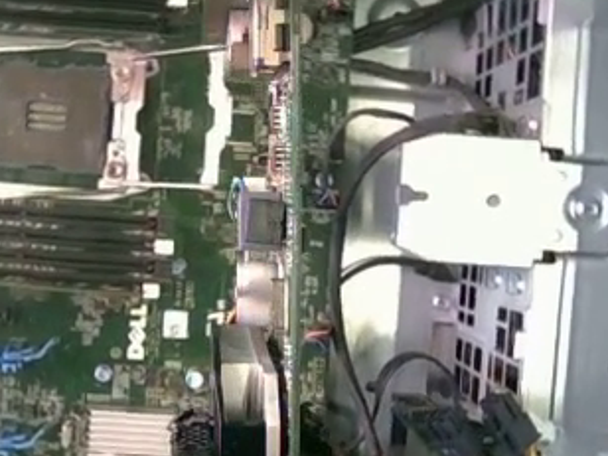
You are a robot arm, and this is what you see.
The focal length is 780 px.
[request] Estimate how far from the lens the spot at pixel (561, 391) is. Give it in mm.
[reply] Depth: 307 mm.
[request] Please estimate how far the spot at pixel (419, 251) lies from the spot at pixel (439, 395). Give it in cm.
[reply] Best guess: 12.5 cm.
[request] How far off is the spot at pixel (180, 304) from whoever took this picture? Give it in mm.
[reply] Somewhere near 369 mm.
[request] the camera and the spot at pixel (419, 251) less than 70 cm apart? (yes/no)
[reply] Yes.
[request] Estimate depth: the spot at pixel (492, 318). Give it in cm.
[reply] 34.7 cm.
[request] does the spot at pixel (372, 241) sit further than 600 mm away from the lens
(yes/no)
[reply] No.
